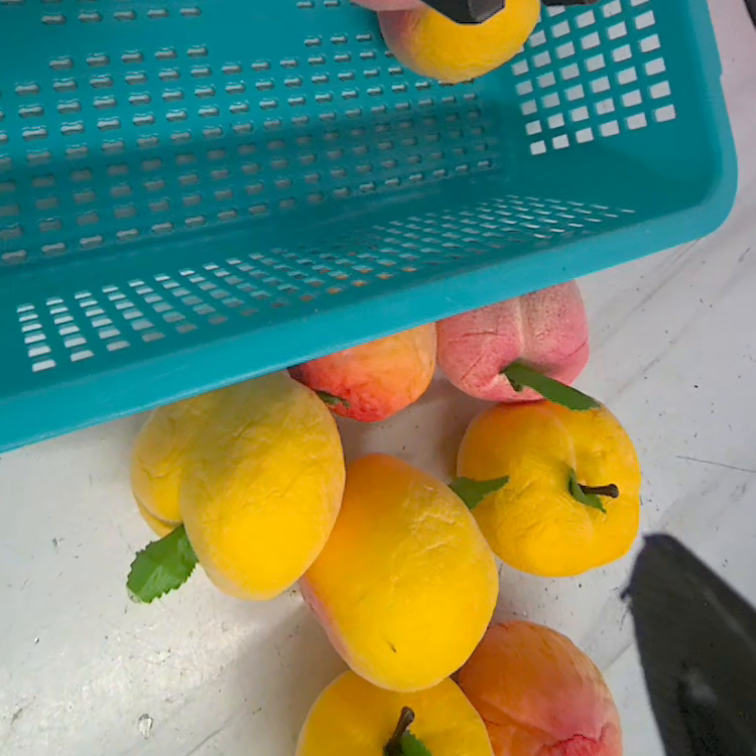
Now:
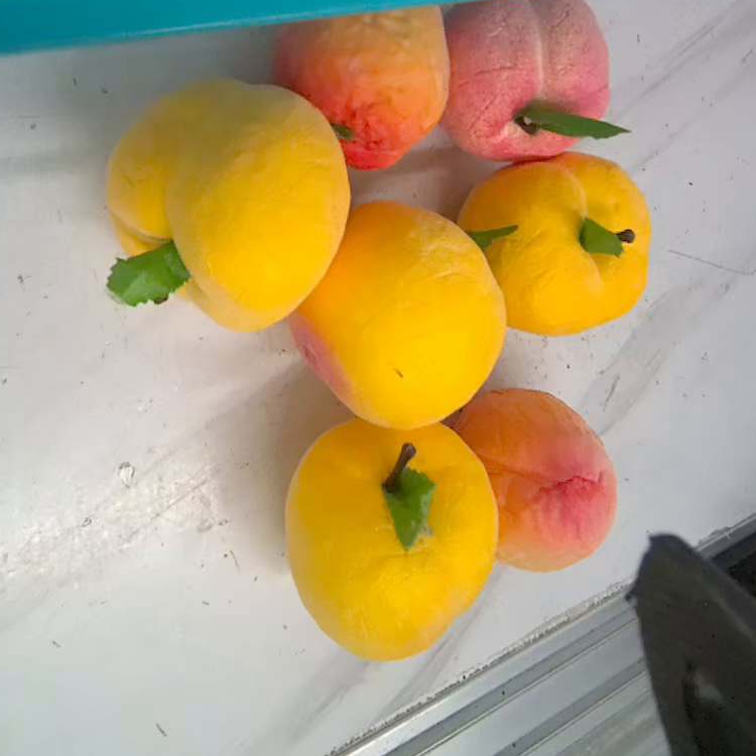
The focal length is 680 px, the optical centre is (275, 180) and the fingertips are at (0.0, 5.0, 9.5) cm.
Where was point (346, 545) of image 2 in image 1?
out of view
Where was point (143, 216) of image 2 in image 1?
[161, 505]
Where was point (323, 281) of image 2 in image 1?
[321, 554]
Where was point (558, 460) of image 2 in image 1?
[560, 715]
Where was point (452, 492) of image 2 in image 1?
out of view
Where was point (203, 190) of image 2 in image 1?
[210, 496]
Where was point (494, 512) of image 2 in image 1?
out of view
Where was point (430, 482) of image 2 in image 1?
[428, 751]
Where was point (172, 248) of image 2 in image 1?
[185, 538]
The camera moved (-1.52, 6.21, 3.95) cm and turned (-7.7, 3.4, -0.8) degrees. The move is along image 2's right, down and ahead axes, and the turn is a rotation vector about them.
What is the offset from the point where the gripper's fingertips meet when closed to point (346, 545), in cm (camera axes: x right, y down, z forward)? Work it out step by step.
Match in image 1: out of view, so can't triangulate
Estimated depth ≈ 22.4 cm
Right of the camera ≈ 2.3 cm
Down from the camera ≈ 11.3 cm
Offset = (right, down, depth) − fingertips = (2.3, 11.3, 22.4) − (0.0, 5.0, 9.5) = (2.3, 6.3, 12.9) cm
Would closing now pinch that exact spot? no
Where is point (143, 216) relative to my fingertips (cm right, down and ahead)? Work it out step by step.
Match in image 1: (161, 505)
Lens distortion: small, but non-square pixels can throw off triangulation
Estimated depth ≈ 20.6 cm
Right of the camera = (x − centre x) × depth / focal length = (143 − 275) × 20.6 / 680 = -4.0 cm
Down from the camera = (y − centre y) × depth / focal length = (216 − 180) × 20.6 / 680 = 1.1 cm
Offset = (right, down, depth) − fingertips = (-4.0, 1.1, 20.6) − (0.0, 5.0, 9.5) = (-4.0, -3.9, 11.1) cm
Would closing now pinch that exact spot? no
